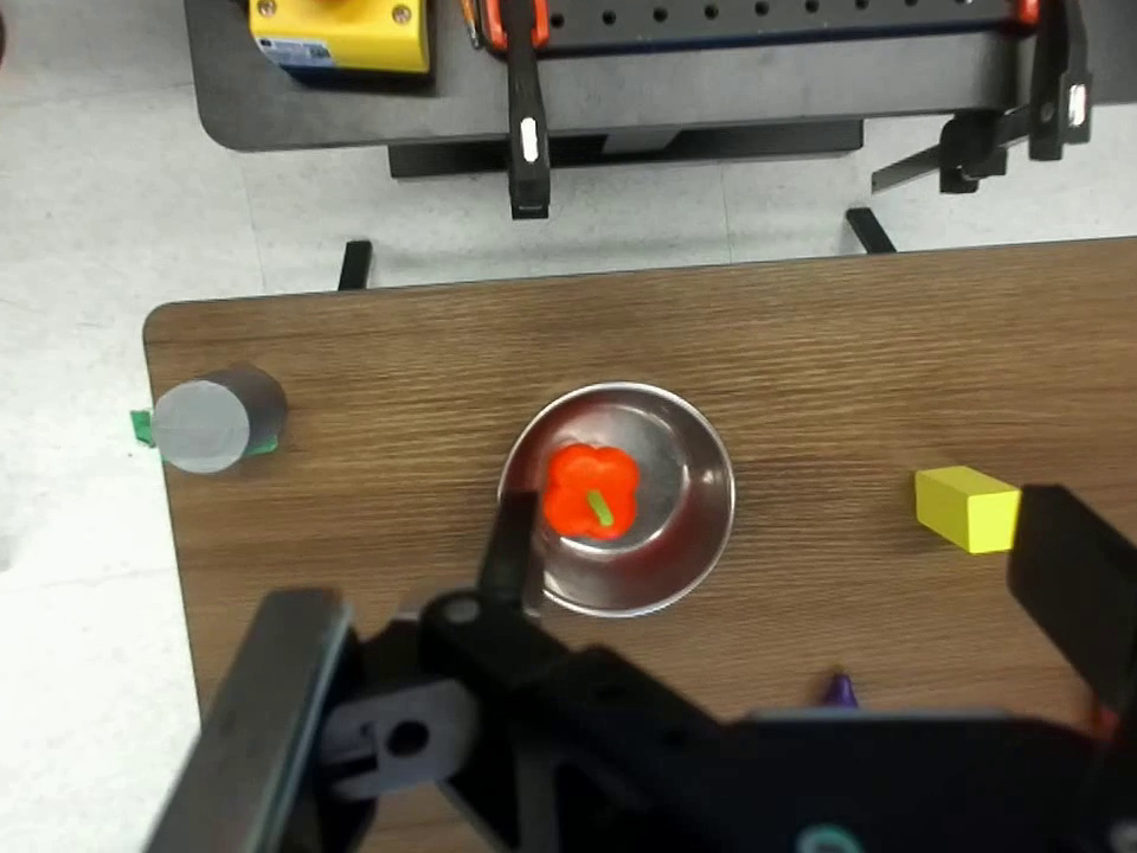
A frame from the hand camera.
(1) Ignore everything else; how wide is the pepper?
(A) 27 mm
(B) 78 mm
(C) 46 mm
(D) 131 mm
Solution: C
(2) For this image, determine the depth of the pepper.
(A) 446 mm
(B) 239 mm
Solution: A
